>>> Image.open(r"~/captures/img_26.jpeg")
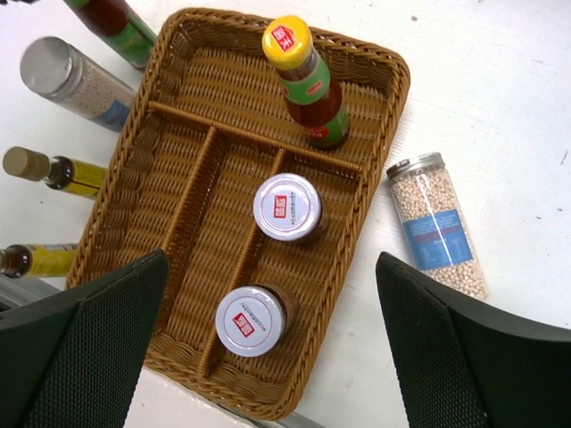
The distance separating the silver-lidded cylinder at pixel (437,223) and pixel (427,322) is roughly 25.8 cm.
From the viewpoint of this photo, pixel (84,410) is 8.9 cm away.
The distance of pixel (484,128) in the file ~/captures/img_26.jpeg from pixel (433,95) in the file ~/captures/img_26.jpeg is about 6.7 cm.
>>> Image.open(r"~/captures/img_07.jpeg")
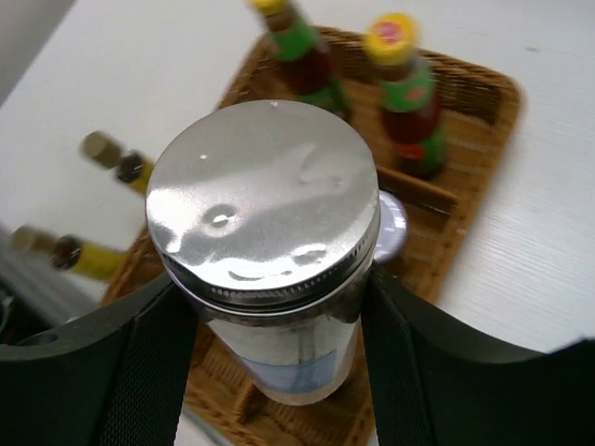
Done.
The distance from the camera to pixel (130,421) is 8.4 cm.
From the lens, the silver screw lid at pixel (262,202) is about 9.7 cm away.
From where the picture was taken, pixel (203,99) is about 55.9 cm away.
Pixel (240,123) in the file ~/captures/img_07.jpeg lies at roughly 11.0 cm from the camera.
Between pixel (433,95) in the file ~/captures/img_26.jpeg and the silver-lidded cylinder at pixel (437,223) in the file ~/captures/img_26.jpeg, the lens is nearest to the silver-lidded cylinder at pixel (437,223) in the file ~/captures/img_26.jpeg.
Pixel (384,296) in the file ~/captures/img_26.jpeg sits 13.7 cm from the camera.
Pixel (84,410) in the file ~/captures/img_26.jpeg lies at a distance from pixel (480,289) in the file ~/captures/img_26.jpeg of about 33.2 cm.
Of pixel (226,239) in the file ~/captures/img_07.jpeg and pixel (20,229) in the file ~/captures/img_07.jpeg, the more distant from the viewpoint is pixel (20,229) in the file ~/captures/img_07.jpeg.
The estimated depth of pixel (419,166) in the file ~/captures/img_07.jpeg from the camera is 39.4 cm.
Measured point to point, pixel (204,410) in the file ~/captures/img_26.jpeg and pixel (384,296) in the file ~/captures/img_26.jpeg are 36.7 cm apart.
